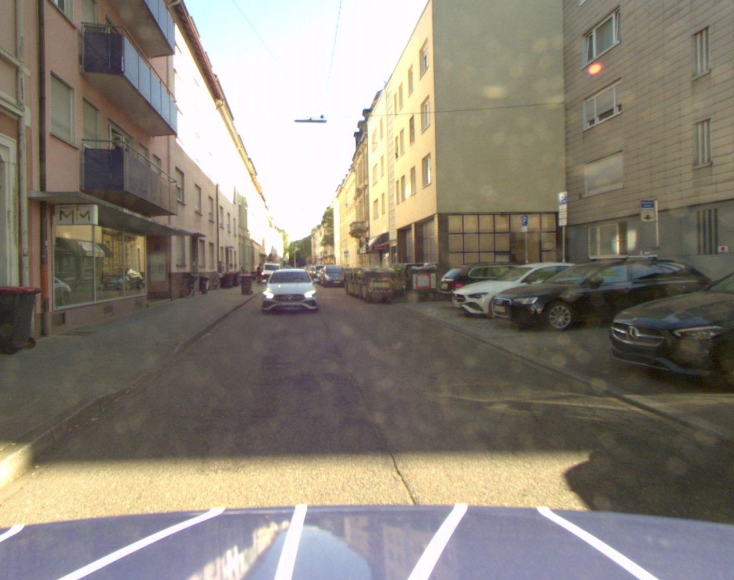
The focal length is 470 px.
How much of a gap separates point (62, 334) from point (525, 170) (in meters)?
20.1

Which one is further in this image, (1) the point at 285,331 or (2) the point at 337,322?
(2) the point at 337,322

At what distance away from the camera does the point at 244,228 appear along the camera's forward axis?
43.9 m

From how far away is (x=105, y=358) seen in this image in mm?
7681

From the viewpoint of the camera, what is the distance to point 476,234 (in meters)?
22.8

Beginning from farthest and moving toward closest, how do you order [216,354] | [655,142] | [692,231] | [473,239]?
[473,239] → [655,142] → [692,231] → [216,354]

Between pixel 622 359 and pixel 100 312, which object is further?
pixel 100 312

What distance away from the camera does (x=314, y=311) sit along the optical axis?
585 inches

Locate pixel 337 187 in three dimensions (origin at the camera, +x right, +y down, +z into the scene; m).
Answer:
(-5.06, -16.28, 74.33)

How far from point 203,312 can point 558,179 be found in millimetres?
17015

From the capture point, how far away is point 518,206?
22651 mm

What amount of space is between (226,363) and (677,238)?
15747mm

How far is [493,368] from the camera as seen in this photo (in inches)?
314

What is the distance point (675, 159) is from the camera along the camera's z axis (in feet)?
55.3

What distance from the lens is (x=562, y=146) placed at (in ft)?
74.8

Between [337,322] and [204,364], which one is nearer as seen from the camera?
[204,364]

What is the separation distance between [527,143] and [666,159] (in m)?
6.41

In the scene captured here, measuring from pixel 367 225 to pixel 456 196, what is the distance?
875 inches

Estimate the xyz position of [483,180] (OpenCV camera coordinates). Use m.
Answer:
(5.10, -5.02, 22.36)

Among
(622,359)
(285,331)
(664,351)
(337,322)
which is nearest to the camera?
(664,351)

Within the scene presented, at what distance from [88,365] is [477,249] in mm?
18543

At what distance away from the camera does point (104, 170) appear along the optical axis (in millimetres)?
10060

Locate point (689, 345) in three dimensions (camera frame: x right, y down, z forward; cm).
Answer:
(360, 62, 600)
